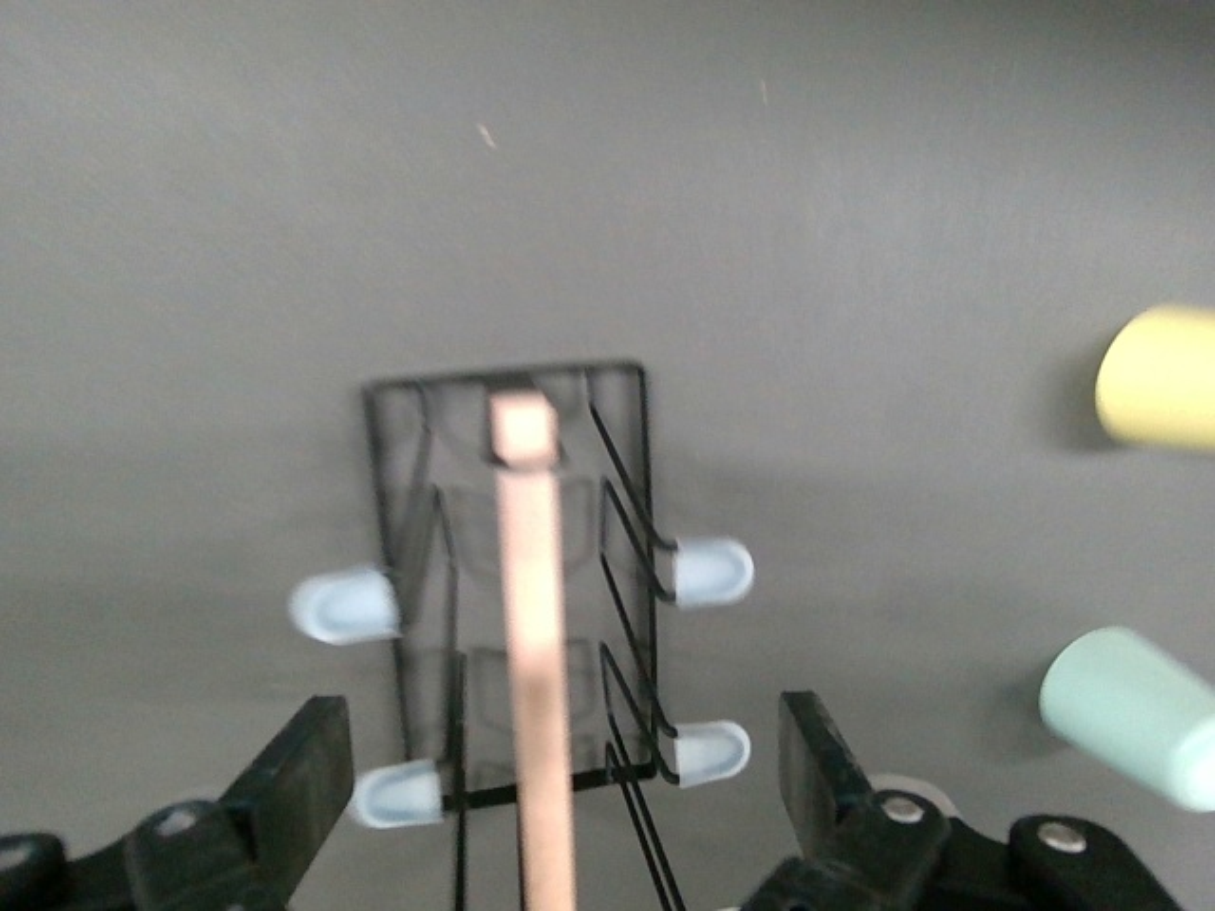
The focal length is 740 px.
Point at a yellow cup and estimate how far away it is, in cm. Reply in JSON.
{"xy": [1158, 369], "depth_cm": 37.4}
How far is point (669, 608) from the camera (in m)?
0.392
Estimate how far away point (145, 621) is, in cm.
34.8
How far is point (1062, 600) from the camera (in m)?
0.433
